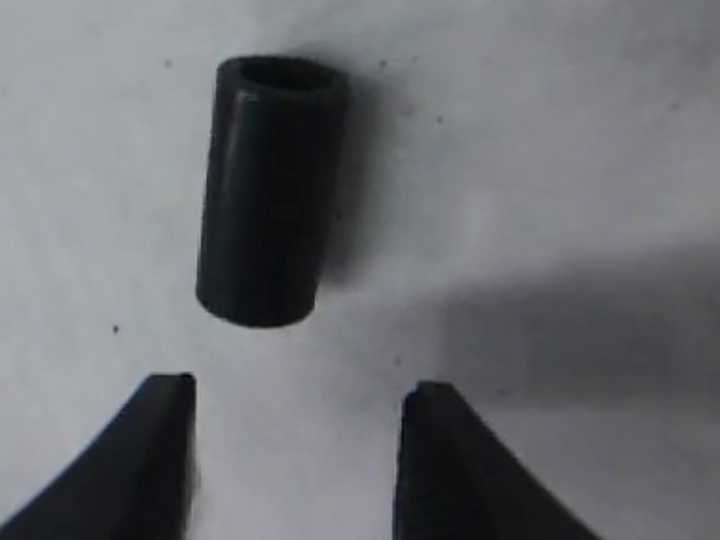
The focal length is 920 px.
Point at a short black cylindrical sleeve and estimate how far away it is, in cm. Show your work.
Pixel: (275, 194)
Opposite edges: (259, 326), (287, 57)
Size in the image = √((287 − 259)² + (326 − 57)²) = 270 px
Real size ≈ 3.8 cm
Depth = focal length × real size / size in the image = 920 × 3.8 / 270 = 12.9 cm
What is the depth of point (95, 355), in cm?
16.8
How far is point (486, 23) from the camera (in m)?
0.117
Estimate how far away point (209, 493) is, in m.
0.166
